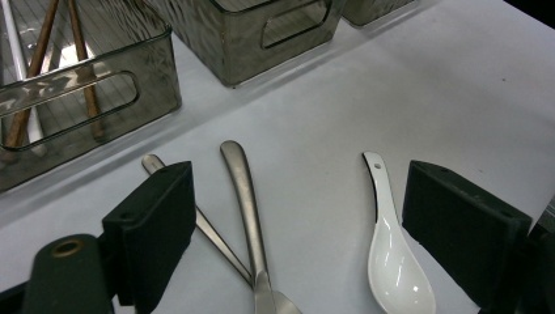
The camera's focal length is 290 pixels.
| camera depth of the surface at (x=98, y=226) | 7.4 inches |
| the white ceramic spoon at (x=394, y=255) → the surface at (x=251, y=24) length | 8.0 inches |
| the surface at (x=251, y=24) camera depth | 8.6 inches |
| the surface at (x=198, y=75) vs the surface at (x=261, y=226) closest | the surface at (x=261, y=226) |
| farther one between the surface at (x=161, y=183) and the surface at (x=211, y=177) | the surface at (x=211, y=177) |
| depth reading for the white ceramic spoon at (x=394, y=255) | 8.0 inches |
